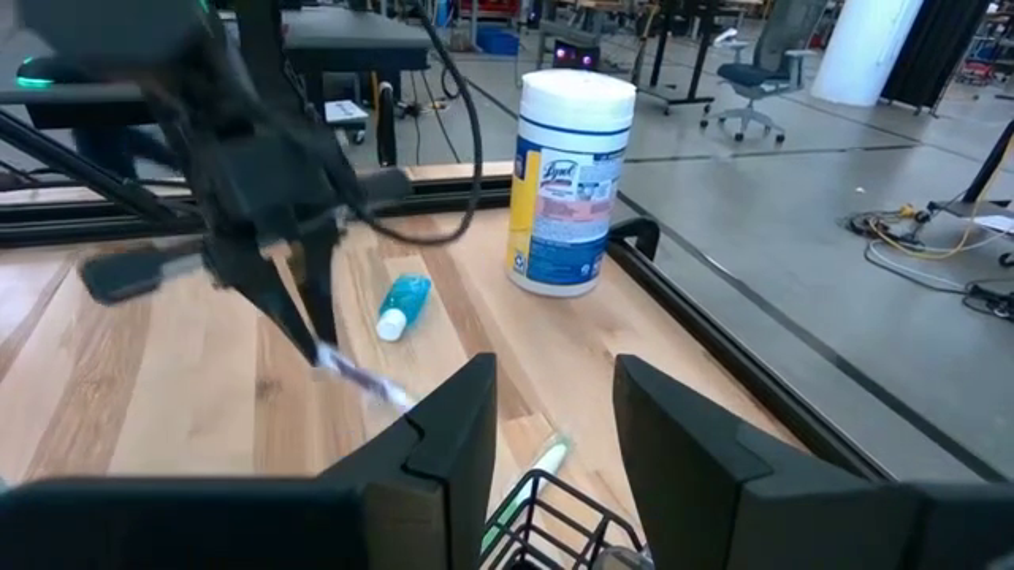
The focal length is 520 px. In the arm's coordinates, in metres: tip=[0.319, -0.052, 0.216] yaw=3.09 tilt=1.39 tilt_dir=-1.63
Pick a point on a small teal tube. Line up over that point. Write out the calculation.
Small teal tube: at (403, 309)
Going straight down, the gripper lands: below the image
Gap right in the image ≈ -0.097 m
Gap up in the image ≈ 0.322 m
Image right, in the arm's axes = (cos(yaw), sin(yaw)) = (cos(3.09), sin(3.09)) = (-0.999, 0.052)
Image up, in the arm's axes = (-sin(yaw), cos(yaw)) = (-0.052, -0.999)
Move = gap right × image right + gap up × image up = -0.097 × (-0.999, 0.052) + 0.322 × (-0.052, -0.999) = (0.080, -0.327) m
New position = tip + move = (0.319, -0.052) + (0.080, -0.327) = (0.399, -0.379) m
Distance to move = √(0.080² + (-0.327)²) = 0.337 m
Lined up before the move (within 0.02 m)? 0.337 ≥ 0.02, so no
